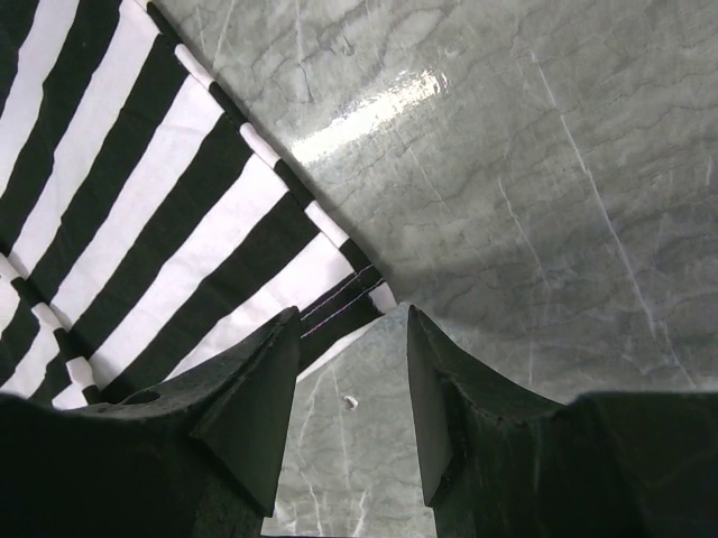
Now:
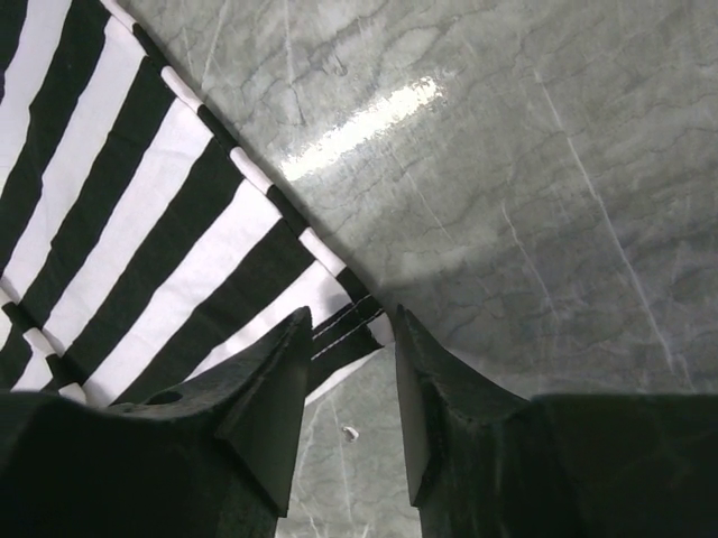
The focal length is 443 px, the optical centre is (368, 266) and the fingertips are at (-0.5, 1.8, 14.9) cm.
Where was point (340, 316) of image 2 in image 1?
[343, 286]
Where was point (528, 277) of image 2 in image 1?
[522, 248]
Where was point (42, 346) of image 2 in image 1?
[49, 321]
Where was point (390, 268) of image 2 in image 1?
[392, 240]
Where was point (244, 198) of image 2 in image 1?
[252, 172]
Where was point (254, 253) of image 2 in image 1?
[260, 226]
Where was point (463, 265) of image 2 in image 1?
[461, 237]
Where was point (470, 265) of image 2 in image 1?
[468, 237]
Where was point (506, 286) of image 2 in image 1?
[501, 257]
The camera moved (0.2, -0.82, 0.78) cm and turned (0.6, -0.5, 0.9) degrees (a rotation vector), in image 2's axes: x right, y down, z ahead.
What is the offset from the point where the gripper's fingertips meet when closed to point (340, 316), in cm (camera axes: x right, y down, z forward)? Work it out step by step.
Match in image 1: (343, 286)
Lens distortion: small
Without the rotation = (343, 286) rotated by (-0.6, 0.5, -0.9) degrees = (347, 291)
Shift in y = 291 - 316 = -25 px
Pixels from centre = 291 - 266 = 25 px
Depth = (focal length * move down - pixels from centre * move ahead) / shift = (443 * (-0.82) - 25 * 0.78) / (-25) = (-363.26 - 19.5) / (-25) = -382.76 / (-25) = 15.3 cm
Right of the camera = (x - centre x) * depth / focal length = (340 - 368) * 15.3 / 443 = -1.0 cm
Down from the camera = (y - centre y) * depth / focal length = (316 - 266) * 15.3 / 443 = 1.7 cm
From the fingertips = (right, down, depth) - fingertips = (-1.0, 1.7, 15.3) - (-0.5, 1.8, 14.9) = (-0.5, -0.1, 0.4) cm
Between the fingers? yes
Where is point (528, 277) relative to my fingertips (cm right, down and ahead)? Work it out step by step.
Match in image 1: (522, 248)
Lens distortion: small
Without the rotation = (522, 248) rotated by (-0.6, 0.5, -0.9) degrees = (526, 250)
Shift in y = 250 - 277 = -27 px
Pixels from centre = 250 - 266 = -16 px
Depth = (focal length * move down - pixels from centre * move ahead) / shift = (443 * (-0.82) - (-16) * 0.78) / (-27) = (-363.26 - (-12.48)) / (-27) = -350.78 / (-27) = 13.0 cm
Right of the camera = (x - centre x) * depth / focal length = (528 - 368) * 13.0 / 443 = 4.7 cm
Down from the camera = (y - centre y) * depth / focal length = (277 - 266) * 13.0 / 443 = 0.3 cm
From the fingertips = (right, down, depth) - fingertips = (4.7, 0.3, 13.0) - (-0.5, 1.8, 14.9) = (5.2, -1.5, -1.9) cm
Between the fingers? no
